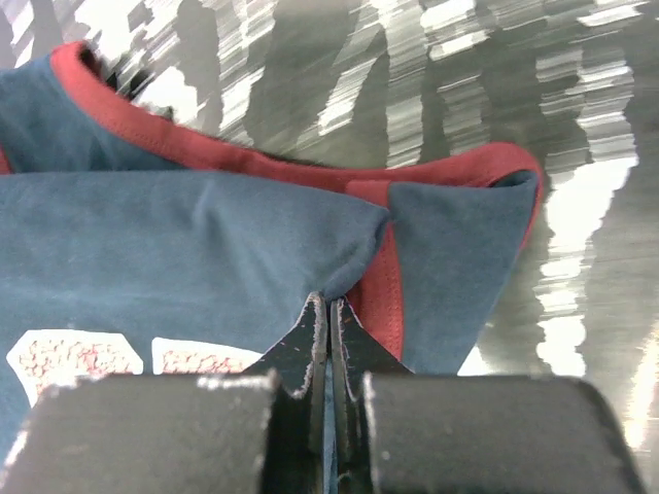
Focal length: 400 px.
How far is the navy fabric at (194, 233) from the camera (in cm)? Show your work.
Actual size ≈ 7.2 cm
Edges: (194, 173), (194, 340)
Size in pixels = 340 - 173 = 167 px
Depth = focal length * actual size / size in pixels = 400 * 7.2 / 167 = 17.2 cm
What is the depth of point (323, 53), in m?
0.17
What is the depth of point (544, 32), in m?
0.14
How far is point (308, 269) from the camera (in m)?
0.14
